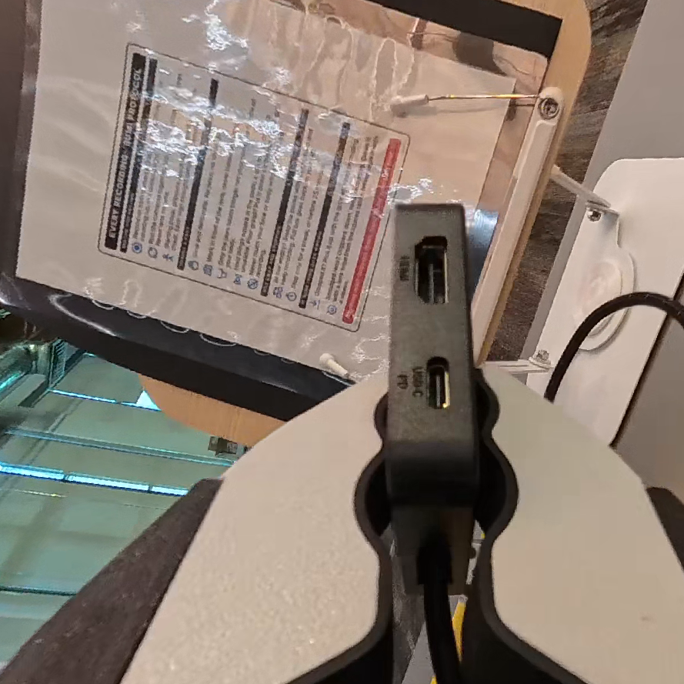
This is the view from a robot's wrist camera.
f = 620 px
What's the range from the camera to the white base plate near (650,256)? Round it. ~44 centimetres
From where this photo was taken, how far away is the empty HDMI port near (431,271)? Round it. ~11 centimetres
Estimate how far from the lens the plastic-covered printed sheet near (251,160) is. Round it. ~42 centimetres
What margin of depth does the point at (465,29) have over the point at (442,309)? Round it. ~27 centimetres
Estimate how far from the lens the point at (461,475) is. Round it. ~9 centimetres
